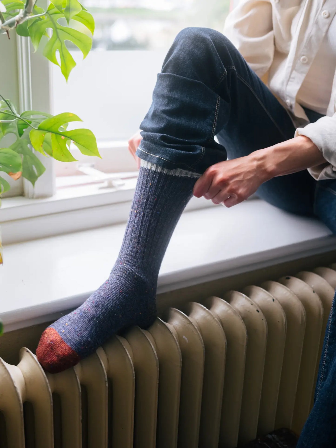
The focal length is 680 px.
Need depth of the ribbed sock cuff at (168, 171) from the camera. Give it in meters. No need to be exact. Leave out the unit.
1.3
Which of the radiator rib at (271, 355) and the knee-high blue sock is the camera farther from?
radiator rib
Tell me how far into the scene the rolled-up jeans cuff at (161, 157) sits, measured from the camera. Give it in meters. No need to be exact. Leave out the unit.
1.3
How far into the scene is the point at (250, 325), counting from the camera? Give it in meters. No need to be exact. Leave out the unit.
1.5
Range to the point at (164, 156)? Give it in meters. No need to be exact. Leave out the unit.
1.3
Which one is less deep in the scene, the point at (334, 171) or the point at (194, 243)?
point at (334, 171)
